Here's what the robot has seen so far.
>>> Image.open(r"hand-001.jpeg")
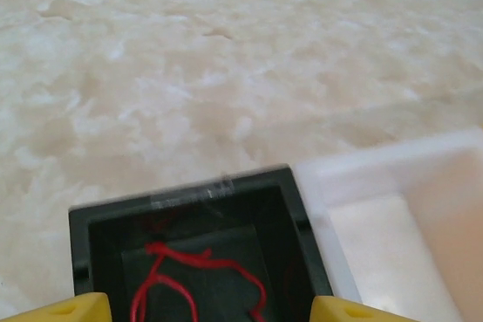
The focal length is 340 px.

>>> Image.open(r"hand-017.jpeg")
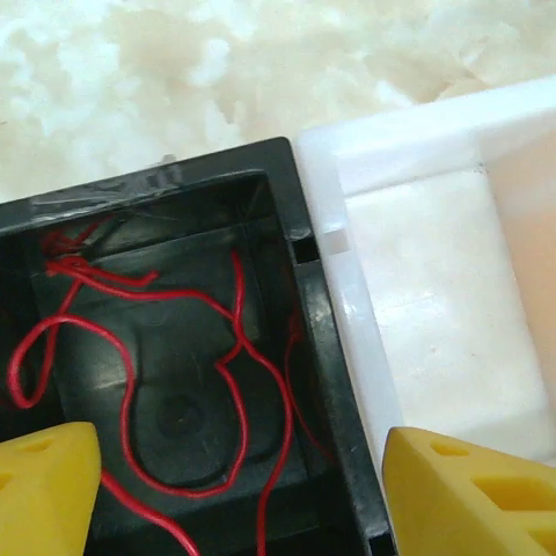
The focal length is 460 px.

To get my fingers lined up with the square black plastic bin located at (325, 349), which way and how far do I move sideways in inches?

right: 1.0

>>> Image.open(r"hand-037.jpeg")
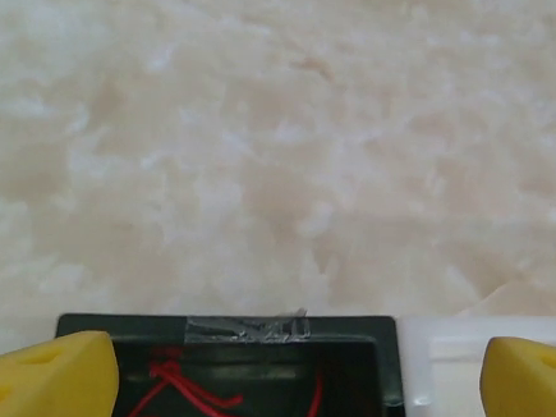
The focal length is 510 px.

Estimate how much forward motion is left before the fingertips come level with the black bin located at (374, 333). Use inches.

2.8

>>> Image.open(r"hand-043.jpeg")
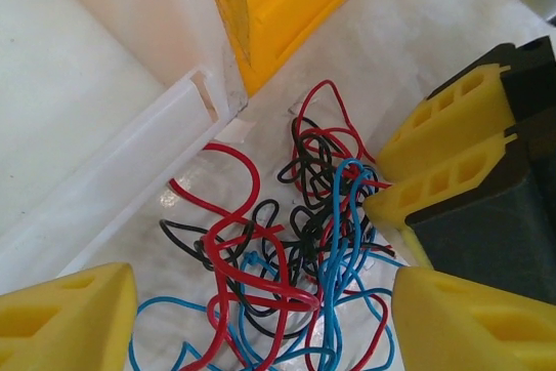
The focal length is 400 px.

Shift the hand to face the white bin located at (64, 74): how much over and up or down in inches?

left: 3.2, up: 1.0

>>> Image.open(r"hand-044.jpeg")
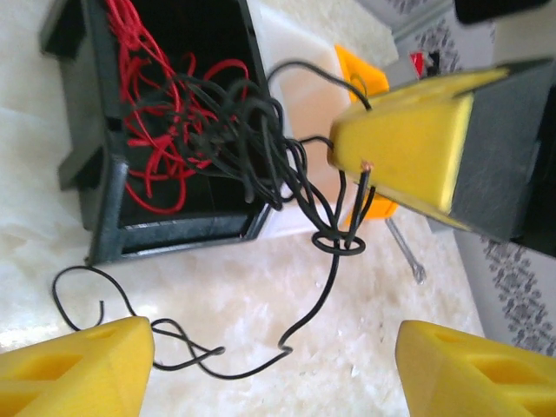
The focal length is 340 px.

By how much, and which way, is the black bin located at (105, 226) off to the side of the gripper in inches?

left: 3.2

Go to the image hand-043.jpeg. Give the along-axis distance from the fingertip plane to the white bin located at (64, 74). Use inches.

3.4

